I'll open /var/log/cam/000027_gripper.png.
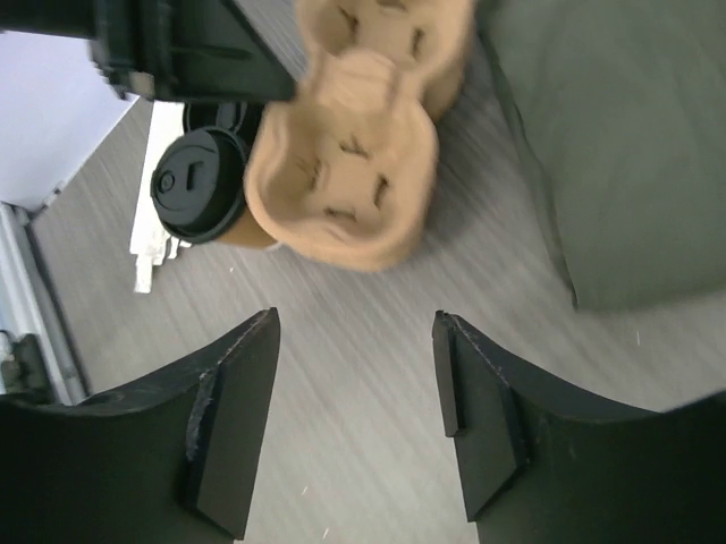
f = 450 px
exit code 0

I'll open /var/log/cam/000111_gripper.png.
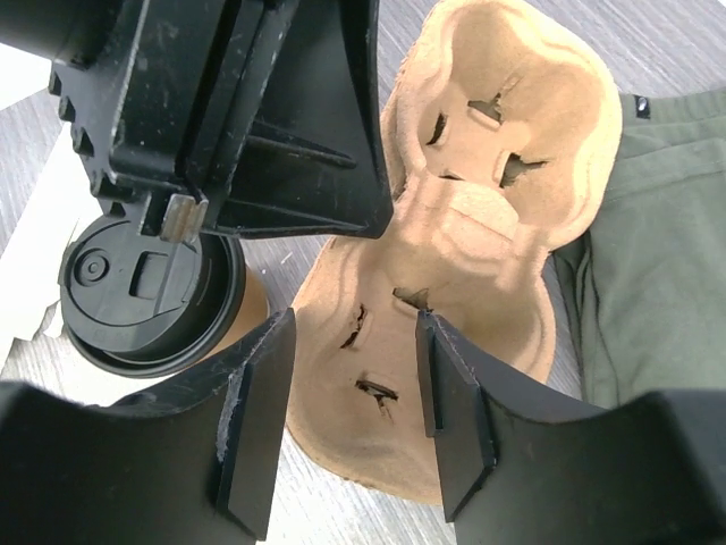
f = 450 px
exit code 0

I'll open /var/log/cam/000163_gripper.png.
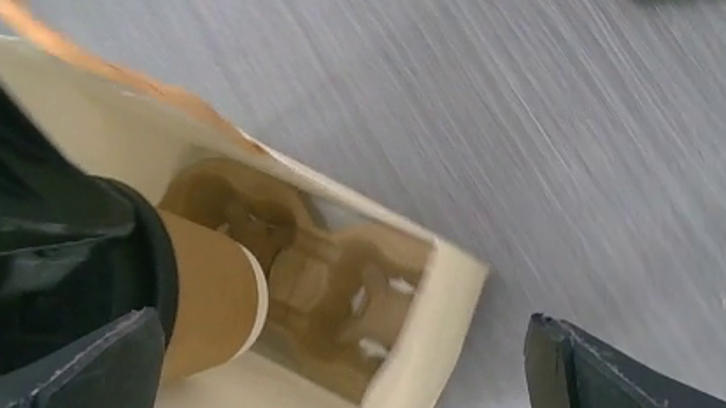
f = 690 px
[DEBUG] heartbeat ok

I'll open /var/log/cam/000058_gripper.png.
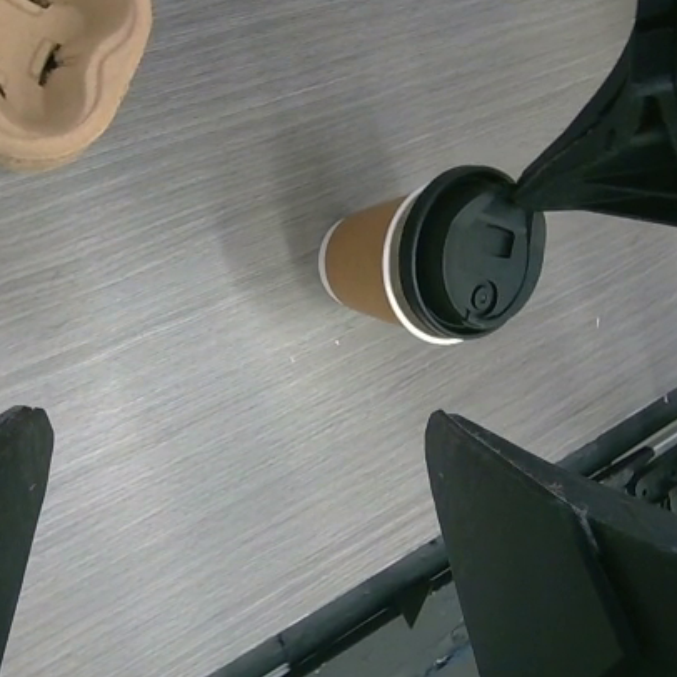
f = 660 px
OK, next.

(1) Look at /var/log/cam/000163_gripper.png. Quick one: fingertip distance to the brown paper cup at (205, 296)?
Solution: approx 13.6 cm
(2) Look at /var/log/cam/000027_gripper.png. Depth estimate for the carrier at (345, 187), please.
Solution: 29.8 cm or so.
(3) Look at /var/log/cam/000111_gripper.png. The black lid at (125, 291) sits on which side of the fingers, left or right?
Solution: Easy: left.
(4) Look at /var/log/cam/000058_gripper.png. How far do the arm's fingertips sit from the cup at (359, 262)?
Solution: 23.3 cm from the fingertips.
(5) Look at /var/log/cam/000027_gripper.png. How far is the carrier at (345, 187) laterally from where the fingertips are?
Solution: 1.1 cm left, roughly.
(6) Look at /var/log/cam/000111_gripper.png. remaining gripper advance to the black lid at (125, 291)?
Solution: Roughly 3.5 cm.
